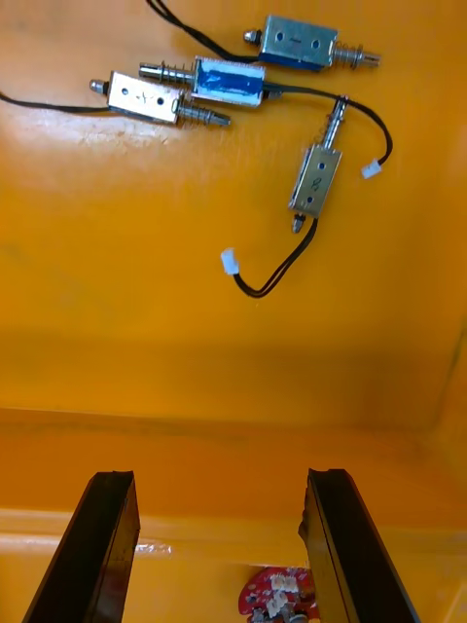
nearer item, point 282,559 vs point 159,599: point 282,559
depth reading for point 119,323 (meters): 0.213
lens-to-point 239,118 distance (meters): 0.177
